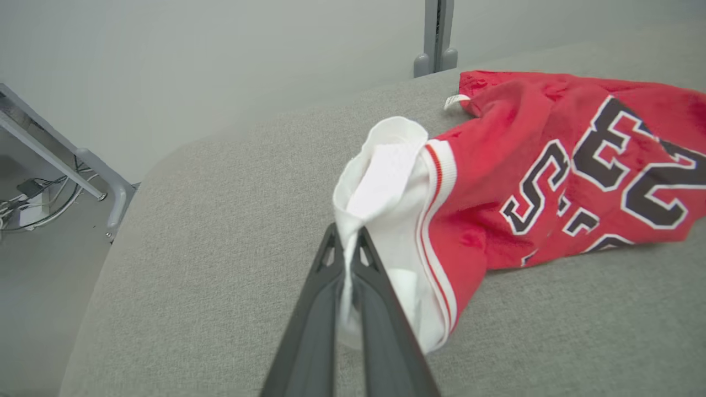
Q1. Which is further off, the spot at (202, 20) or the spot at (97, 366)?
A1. spot at (202, 20)

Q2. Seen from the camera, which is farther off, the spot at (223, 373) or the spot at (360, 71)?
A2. spot at (360, 71)

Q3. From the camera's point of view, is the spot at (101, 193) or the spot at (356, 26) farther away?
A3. spot at (101, 193)

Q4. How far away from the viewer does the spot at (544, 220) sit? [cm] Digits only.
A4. 17.5

